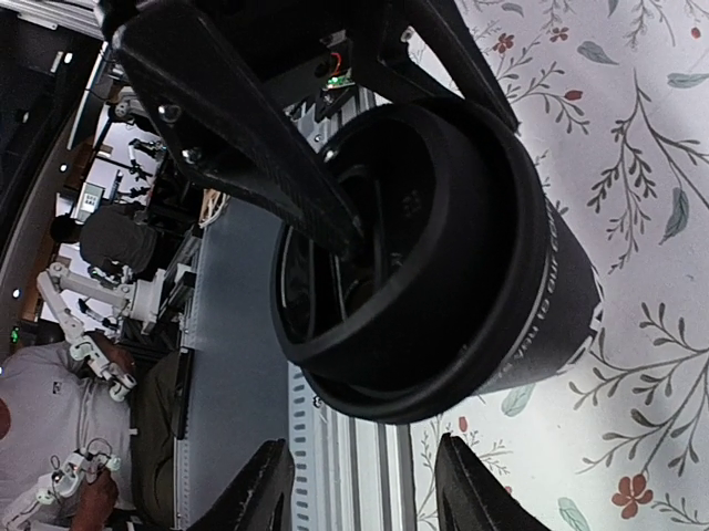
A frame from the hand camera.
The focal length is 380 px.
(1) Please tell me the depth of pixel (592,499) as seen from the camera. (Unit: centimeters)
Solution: 12 cm
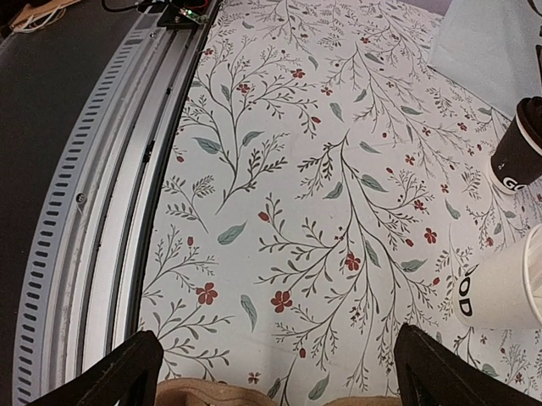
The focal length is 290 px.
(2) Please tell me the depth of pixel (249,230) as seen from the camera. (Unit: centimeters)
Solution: 26 cm
